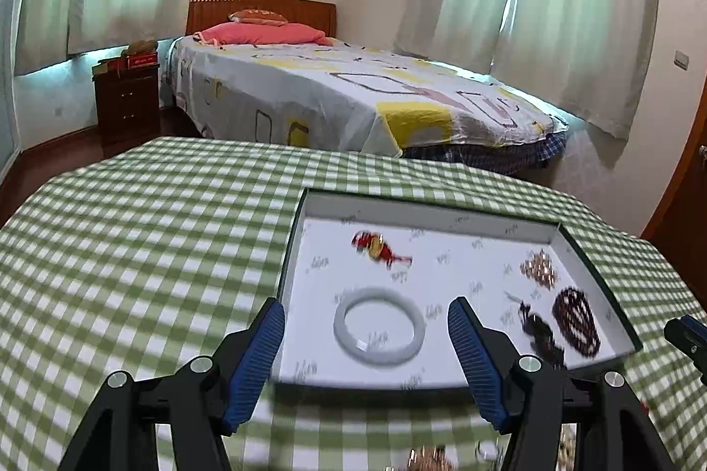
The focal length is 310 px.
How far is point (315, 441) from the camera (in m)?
0.149
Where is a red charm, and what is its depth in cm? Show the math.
Position in the image: (368, 240)
Endpoints: (355, 235), (403, 263)
Span in the image = sqrt((403 - 355)**2 + (263 - 235)**2) = 56 px
Physical span ~ 5.5 cm
Depth = focal length * physical span / span in the image = 310 * 5.5 / 56 = 30.4 cm
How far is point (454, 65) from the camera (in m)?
1.710
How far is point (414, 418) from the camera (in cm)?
17.1
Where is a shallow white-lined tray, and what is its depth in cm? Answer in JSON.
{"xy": [471, 256], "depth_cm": 32.0}
